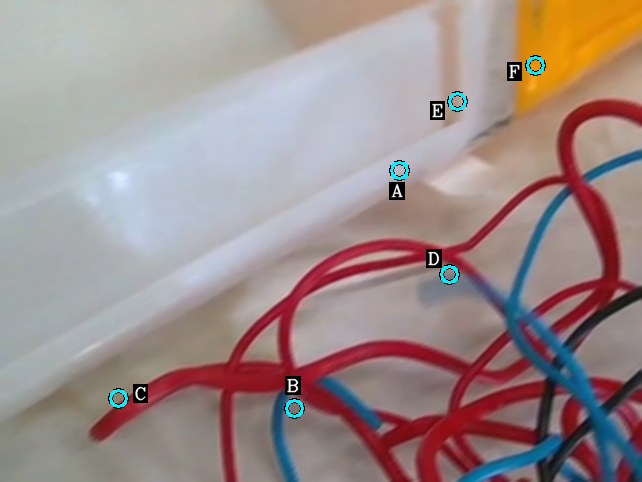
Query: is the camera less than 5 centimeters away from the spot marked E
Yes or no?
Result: no
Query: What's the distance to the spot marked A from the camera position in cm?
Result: 12.5 centimeters
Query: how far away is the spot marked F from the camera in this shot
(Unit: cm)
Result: 13.5 centimeters
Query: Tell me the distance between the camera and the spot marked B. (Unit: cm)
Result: 13.5 centimeters
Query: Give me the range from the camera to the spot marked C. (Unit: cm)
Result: 12.8 centimeters
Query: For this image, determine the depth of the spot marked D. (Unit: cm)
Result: 15.6 centimeters
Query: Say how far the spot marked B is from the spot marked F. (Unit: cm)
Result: 7.7 centimeters
